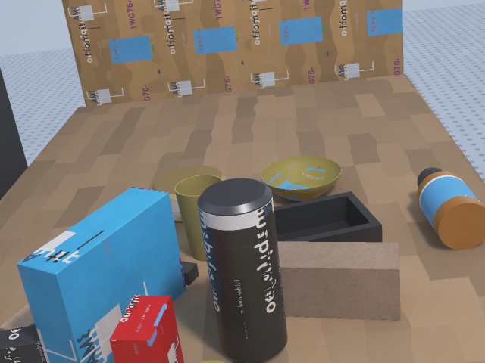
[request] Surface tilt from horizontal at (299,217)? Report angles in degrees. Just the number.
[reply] 90
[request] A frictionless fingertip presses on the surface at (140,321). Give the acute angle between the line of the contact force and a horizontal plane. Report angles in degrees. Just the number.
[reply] 90
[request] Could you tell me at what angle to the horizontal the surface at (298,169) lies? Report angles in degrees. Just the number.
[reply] 46
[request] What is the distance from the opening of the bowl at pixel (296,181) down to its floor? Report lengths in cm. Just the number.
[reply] 2.4
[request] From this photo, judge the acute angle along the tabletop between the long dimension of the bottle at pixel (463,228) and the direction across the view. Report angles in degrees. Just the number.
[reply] 88
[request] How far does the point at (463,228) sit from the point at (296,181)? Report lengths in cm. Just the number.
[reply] 22.8
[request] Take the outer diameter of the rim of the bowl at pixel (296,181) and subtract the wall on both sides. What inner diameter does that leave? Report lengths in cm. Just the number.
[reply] 8.9
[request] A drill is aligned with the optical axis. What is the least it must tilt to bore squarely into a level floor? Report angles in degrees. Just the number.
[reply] 65
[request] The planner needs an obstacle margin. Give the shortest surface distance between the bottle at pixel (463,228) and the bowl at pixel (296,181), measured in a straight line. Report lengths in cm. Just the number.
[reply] 8.3
